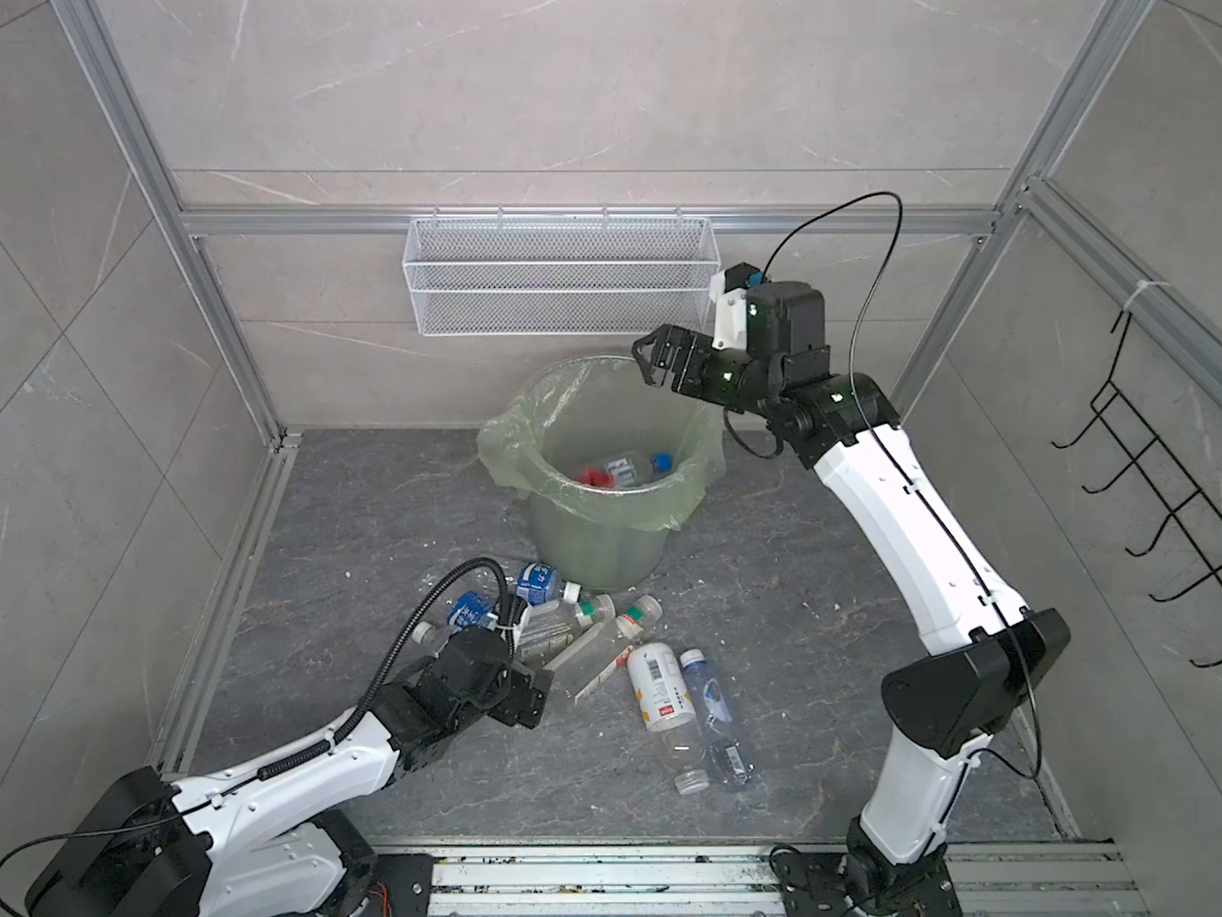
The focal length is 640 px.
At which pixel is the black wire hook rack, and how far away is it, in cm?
(1114, 411), 77.0 cm
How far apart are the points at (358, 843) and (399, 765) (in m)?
0.156
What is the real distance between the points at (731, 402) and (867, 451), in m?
0.164
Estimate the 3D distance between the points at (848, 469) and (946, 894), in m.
0.575
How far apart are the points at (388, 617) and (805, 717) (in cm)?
61.9
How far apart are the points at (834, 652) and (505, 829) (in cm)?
53.1
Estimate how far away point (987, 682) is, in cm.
44.9
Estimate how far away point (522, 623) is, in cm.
76.8
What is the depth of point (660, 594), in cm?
100.8
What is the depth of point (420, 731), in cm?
60.3
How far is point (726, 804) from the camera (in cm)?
81.7
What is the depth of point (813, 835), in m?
0.795
